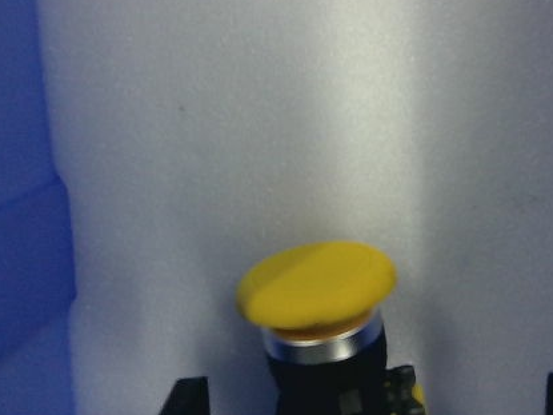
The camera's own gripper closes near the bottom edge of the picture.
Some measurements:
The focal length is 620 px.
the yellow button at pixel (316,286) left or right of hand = left
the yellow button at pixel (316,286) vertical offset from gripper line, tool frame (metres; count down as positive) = -0.03
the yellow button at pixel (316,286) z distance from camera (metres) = 0.15
